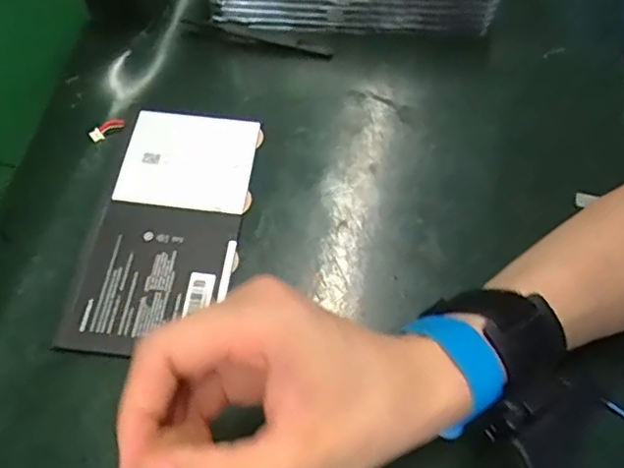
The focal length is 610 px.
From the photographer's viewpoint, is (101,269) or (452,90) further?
(452,90)

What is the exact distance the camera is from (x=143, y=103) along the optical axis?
0.42m

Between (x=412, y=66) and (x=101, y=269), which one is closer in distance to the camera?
(x=101, y=269)

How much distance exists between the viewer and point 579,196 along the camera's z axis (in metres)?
0.40

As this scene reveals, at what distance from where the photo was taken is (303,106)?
424 mm

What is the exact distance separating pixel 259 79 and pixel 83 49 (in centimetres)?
12.5

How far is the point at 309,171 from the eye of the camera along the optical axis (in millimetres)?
400

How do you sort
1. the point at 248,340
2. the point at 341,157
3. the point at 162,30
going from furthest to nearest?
the point at 162,30 > the point at 341,157 > the point at 248,340

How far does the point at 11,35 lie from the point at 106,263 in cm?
24.8

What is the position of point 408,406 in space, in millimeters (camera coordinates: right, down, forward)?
(39, 69, 247)

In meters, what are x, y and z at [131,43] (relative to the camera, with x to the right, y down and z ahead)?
(-0.130, -0.137, 0.442)

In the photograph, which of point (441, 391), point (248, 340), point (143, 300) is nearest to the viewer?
point (248, 340)

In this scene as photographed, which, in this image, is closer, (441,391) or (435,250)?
(441,391)

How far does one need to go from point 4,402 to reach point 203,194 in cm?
16.2

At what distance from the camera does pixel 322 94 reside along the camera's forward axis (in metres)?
0.44

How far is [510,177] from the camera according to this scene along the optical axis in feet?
1.35

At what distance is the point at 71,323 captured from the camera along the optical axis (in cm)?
34.8

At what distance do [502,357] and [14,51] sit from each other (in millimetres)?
440

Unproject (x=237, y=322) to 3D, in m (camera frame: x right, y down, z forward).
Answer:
(-0.028, 0.033, 0.230)

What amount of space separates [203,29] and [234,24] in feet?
0.07

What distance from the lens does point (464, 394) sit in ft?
0.84

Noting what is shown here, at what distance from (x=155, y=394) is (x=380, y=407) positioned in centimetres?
8.6

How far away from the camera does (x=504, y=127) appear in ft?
1.41
